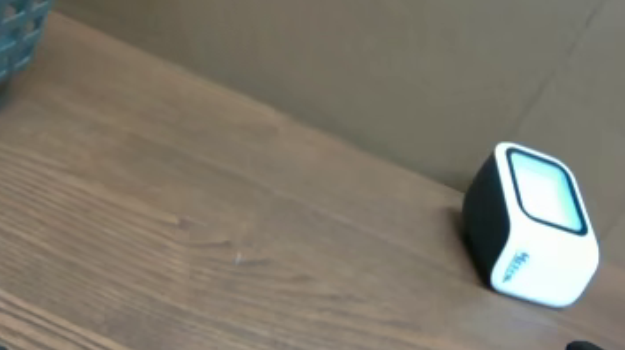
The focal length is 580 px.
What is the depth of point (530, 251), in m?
0.464
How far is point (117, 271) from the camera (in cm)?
34.3
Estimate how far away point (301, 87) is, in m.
0.629
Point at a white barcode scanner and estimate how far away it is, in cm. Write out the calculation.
Pixel: (528, 230)
Opposite edges: (465, 194), (597, 260)
Span in pixels = √((597 − 465)² + (260 − 194)²) = 148 px
True span ≈ 12.3 cm
Distance = focal length × true span / span in pixels = 580 × 12.3 / 148 = 48.2 cm
